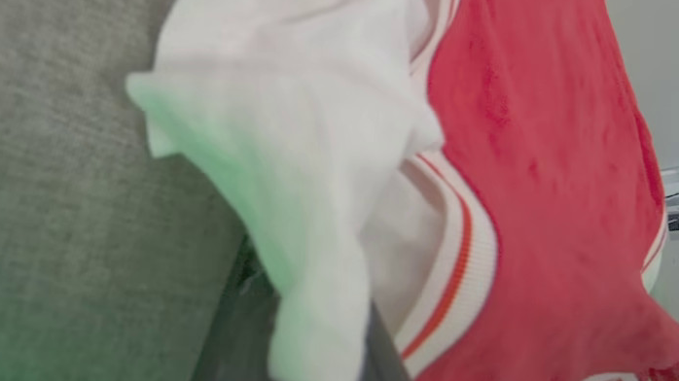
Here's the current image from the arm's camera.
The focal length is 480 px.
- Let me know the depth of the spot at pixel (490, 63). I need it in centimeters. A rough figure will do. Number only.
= 16
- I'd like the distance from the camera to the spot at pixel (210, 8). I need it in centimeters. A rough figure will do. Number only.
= 9
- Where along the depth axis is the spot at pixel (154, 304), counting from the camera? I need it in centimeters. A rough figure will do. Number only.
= 9
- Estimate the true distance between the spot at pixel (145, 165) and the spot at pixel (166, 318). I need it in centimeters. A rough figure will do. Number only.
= 3
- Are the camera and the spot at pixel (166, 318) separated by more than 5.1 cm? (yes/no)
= Yes
